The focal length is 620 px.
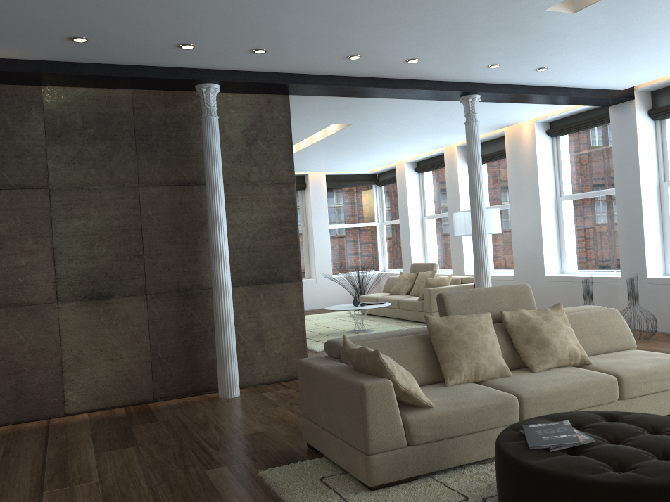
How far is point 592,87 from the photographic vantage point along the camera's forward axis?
7.40 metres

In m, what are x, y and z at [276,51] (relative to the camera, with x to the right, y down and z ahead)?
(-0.50, -1.68, 5.26)

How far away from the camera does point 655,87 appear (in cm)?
763

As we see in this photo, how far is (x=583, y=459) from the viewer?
2.57 meters

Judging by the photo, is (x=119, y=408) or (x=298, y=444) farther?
(x=119, y=408)

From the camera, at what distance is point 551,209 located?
31.0 ft

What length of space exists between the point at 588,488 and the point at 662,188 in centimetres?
652

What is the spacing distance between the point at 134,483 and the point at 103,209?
277 cm

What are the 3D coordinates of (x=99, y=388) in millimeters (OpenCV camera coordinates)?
(-2106, 1231, 5585)

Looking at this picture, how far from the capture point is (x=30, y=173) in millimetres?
5406

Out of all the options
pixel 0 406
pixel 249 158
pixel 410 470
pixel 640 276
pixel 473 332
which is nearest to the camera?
pixel 410 470

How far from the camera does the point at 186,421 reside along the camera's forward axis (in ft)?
16.5

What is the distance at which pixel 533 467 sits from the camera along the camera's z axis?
100 inches

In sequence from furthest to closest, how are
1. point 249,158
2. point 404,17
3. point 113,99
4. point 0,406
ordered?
point 249,158, point 113,99, point 0,406, point 404,17

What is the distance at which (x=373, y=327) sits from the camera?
988cm

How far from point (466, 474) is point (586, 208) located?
6543 millimetres

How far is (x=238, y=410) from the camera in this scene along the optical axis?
17.2 feet

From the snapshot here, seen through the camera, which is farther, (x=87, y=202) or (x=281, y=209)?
(x=281, y=209)

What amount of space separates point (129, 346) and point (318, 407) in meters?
2.58

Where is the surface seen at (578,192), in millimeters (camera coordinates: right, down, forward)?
(3570, -852, 9159)

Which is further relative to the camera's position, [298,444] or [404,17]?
[404,17]

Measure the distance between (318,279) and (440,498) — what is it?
35.1ft

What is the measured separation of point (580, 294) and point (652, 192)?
1737mm
